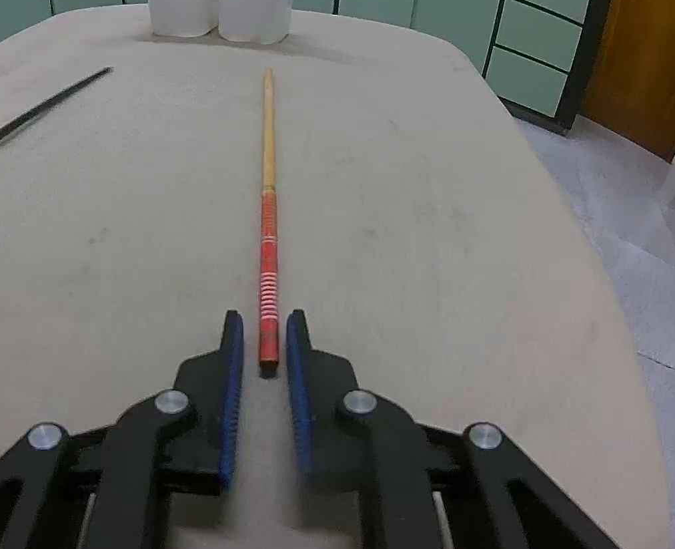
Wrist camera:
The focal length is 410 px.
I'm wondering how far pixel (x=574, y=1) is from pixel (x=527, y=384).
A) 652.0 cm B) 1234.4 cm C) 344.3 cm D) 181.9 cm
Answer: D
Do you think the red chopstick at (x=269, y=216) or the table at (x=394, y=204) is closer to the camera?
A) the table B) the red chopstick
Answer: B
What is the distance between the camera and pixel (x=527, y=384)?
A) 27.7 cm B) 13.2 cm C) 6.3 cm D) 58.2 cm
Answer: B
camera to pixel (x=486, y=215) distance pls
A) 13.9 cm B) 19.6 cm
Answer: B
